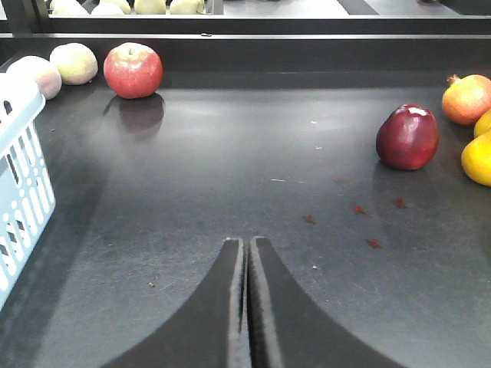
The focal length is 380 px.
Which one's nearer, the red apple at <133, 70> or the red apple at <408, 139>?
Looking at the red apple at <133, 70> and the red apple at <408, 139>, the camera sits closer to the red apple at <408, 139>.
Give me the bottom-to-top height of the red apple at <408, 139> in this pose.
As it sits, the red apple at <408, 139> is 8.5 centimetres tall.
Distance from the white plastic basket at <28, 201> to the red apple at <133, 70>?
The red apple at <133, 70> and the white plastic basket at <28, 201> sit about 33.8 centimetres from each other.
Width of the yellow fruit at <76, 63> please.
The estimated width of the yellow fruit at <76, 63> is 7.4 centimetres.
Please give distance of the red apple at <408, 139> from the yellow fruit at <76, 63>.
The distance from the red apple at <408, 139> to the yellow fruit at <76, 63> is 58.7 centimetres.
